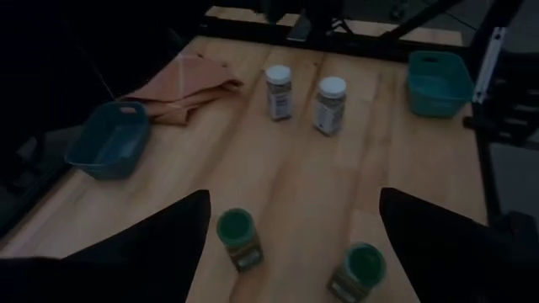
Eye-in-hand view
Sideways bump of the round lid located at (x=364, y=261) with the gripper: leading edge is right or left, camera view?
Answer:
right
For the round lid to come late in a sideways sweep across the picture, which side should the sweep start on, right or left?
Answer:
left
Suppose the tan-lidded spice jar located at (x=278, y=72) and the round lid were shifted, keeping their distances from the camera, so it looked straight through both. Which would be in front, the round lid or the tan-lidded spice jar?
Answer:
the round lid
